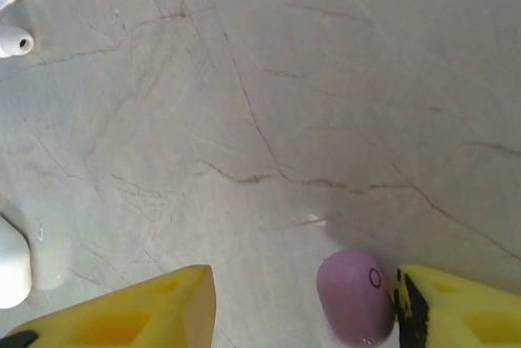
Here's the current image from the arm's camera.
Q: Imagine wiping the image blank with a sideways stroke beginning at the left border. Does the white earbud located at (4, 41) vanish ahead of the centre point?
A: Yes.
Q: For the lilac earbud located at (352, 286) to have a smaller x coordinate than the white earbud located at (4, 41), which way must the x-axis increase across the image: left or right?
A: Left.
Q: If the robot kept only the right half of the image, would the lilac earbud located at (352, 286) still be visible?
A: Yes.
